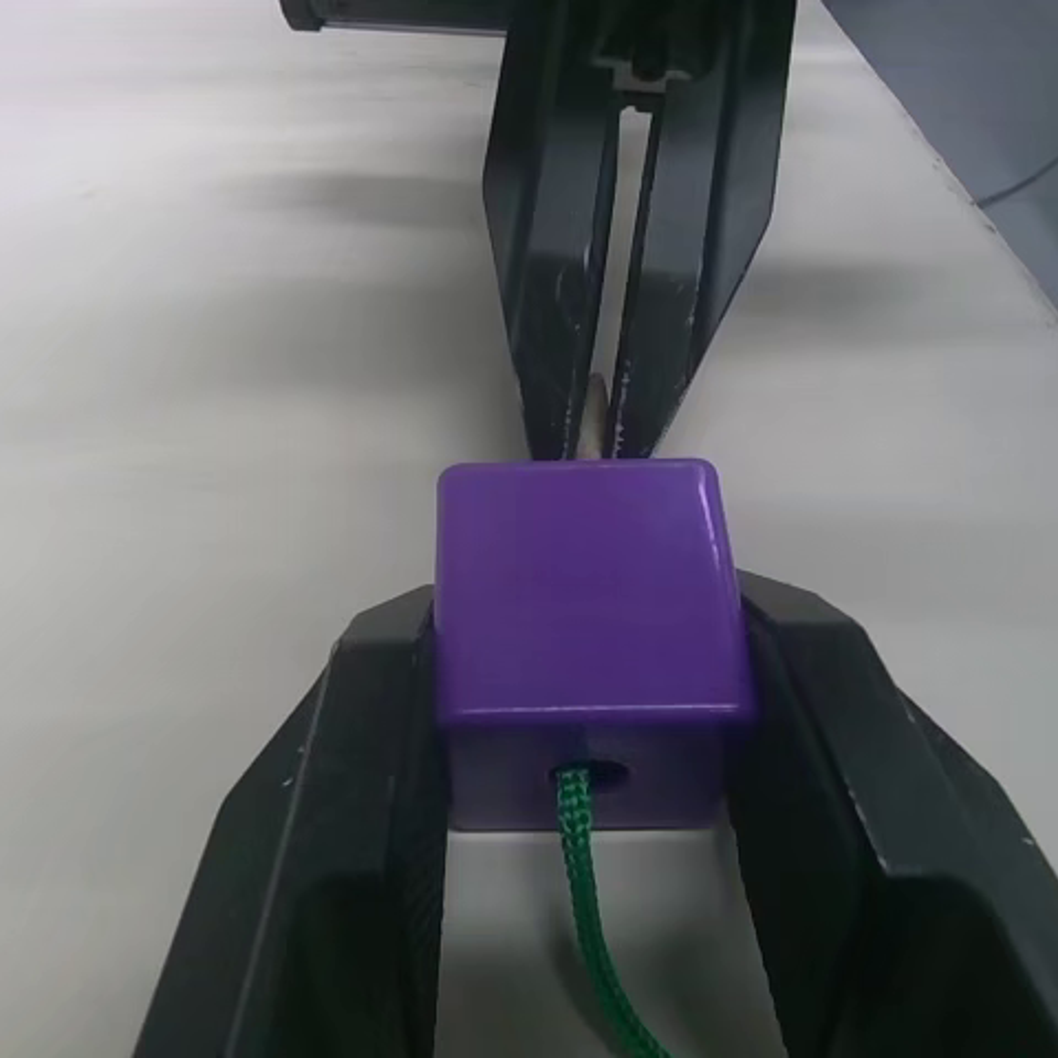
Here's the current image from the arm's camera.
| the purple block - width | 0.028 m |
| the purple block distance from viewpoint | 0.079 m |
